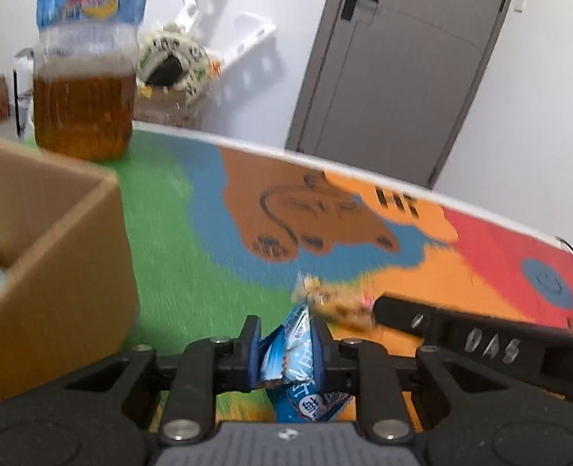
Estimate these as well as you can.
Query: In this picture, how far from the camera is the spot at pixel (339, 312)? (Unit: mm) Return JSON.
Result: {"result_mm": 230}
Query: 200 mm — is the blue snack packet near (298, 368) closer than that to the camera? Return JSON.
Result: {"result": true}
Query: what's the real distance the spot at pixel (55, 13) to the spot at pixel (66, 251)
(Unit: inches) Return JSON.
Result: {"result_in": 10.0}
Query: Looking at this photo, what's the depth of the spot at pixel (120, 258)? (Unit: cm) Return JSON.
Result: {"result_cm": 13.5}
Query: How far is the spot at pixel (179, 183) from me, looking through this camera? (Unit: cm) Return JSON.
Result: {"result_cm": 31.6}
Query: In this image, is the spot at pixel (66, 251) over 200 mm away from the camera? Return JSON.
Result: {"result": false}
